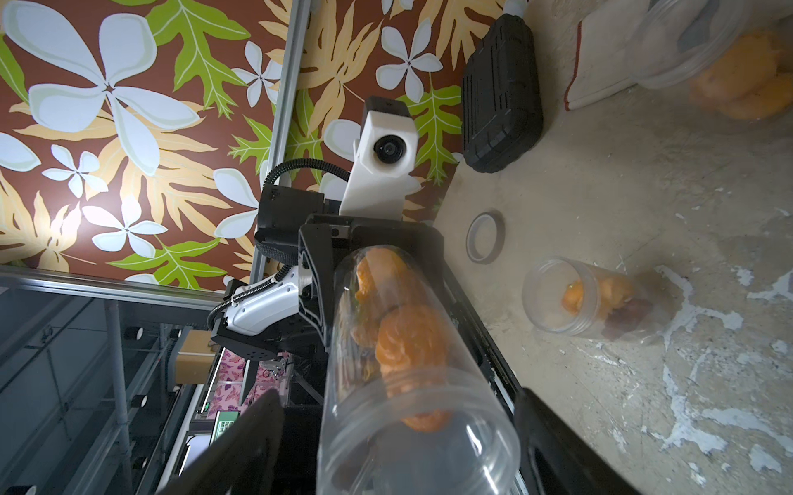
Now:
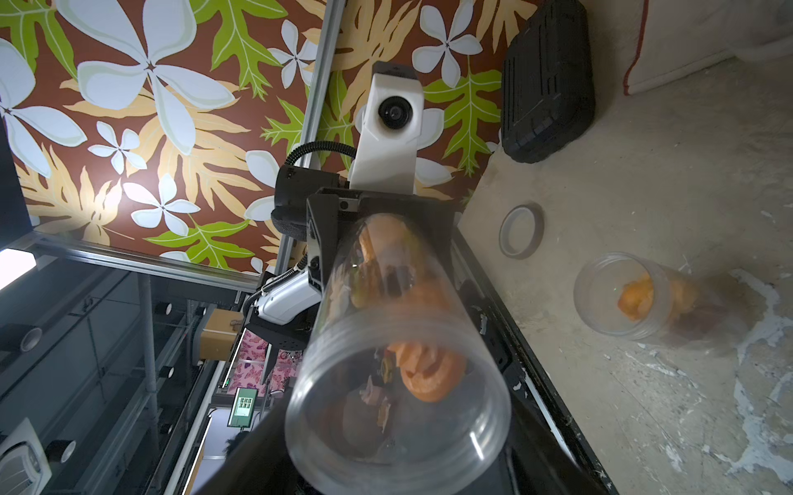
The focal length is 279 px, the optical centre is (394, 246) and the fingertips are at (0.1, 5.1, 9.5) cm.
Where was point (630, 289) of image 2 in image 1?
[572, 288]
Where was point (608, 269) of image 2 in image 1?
[549, 273]
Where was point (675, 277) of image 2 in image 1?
[604, 277]
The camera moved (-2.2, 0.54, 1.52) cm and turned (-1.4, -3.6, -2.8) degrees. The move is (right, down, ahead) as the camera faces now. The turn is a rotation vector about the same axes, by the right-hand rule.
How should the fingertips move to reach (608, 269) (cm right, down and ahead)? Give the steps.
Match in image 1: (549, 273)
Lens distortion: small
Corrected for the turn = (549, 273) rotated by (1.4, 3.6, 2.8) degrees = (571, 275)
Disparity in x = 571 - 608 = -37 px
Pixels from centre = 571 - 394 = 177 px
Depth = (focal length * move right - pixels from centre * move ahead) / disparity = (279 * (-2.2) - 177 * 1.52) / (-37) = (-613.8 - 269.04) / (-37) = -882.84 / (-37) = 23.9 cm
Right of the camera = (x - centre x) * depth / focal length = (608 - 394) * 23.9 / 279 = 18.3 cm
Down from the camera = (y - centre y) * depth / focal length = (269 - 246) * 23.9 / 279 = 2.0 cm
From the fingertips = (right, down, depth) - fingertips = (18.3, 2.0, 23.9) - (0.1, 5.1, 9.5) = (18.2, -3.1, 14.4) cm
Is that point where the fingertips would close? no
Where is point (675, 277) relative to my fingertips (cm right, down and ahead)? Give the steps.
Match in image 1: (604, 277)
Lens distortion: small
Corrected for the turn = (604, 277) rotated by (1.4, 3.6, 2.8) degrees = (630, 283)
Disparity in x = 630 - 675 = -45 px
Pixels from centre = 630 - 394 = 236 px
Depth = (focal length * move right - pixels from centre * move ahead) / disparity = (279 * (-2.2) - 236 * 1.52) / (-45) = (-613.8 - 358.72) / (-45) = -972.52 / (-45) = 21.6 cm
Right of the camera = (x - centre x) * depth / focal length = (675 - 394) * 21.6 / 279 = 21.8 cm
Down from the camera = (y - centre y) * depth / focal length = (277 - 246) * 21.6 / 279 = 2.4 cm
From the fingertips = (right, down, depth) - fingertips = (21.8, 2.4, 21.6) - (0.1, 5.1, 9.5) = (21.7, -2.7, 12.1) cm
Is that point where the fingertips would close? no
